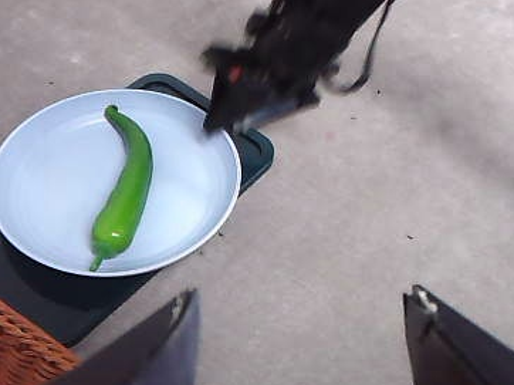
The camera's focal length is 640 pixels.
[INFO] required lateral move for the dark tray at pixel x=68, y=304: left
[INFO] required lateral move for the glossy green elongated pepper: left
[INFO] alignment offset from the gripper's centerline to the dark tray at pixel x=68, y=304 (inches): 7.0 to the left; 7.3 down
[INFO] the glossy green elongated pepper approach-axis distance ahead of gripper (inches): 13.9
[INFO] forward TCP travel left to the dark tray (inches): 12.4
